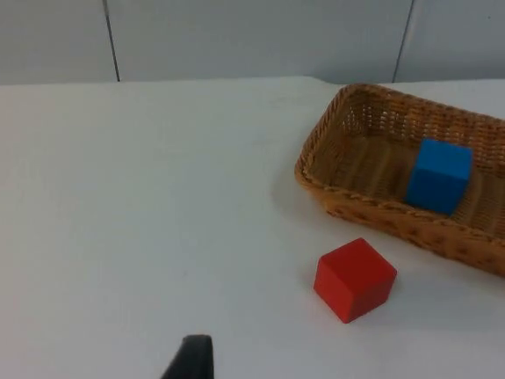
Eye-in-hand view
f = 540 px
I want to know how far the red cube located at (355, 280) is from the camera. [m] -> 0.464
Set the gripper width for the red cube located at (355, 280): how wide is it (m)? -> 0.066
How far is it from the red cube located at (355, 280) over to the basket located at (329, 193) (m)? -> 0.101
